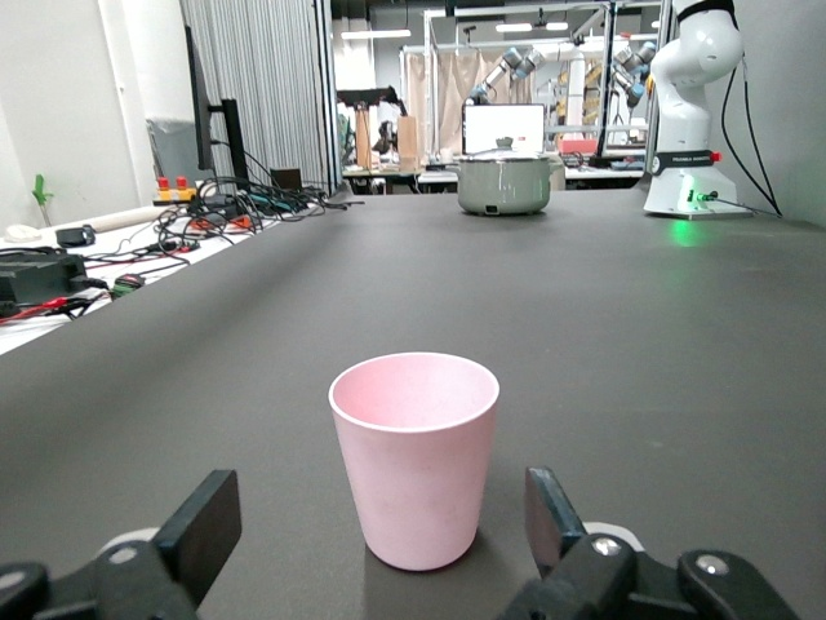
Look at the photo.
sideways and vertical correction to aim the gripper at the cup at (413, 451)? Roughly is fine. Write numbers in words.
Right one centimetre, then up one centimetre
